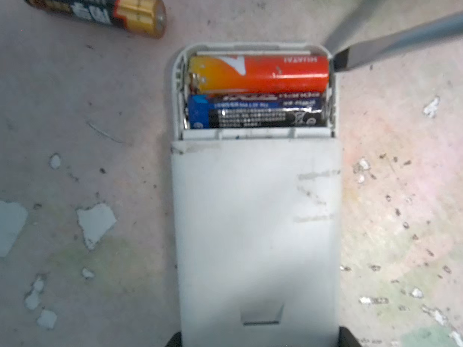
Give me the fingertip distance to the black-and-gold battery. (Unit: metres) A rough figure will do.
0.12 m.

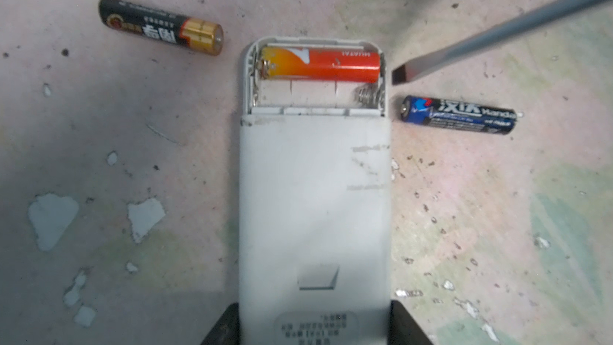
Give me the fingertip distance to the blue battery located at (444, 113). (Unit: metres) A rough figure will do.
0.09 m.

